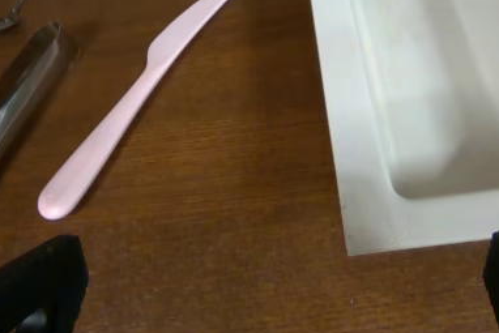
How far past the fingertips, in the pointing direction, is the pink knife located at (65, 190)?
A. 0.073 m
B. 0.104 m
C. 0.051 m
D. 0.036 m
B. 0.104 m
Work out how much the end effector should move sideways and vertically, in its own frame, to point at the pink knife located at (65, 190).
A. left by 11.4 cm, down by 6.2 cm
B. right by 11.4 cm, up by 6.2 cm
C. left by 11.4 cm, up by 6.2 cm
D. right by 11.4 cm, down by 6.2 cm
A. left by 11.4 cm, down by 6.2 cm
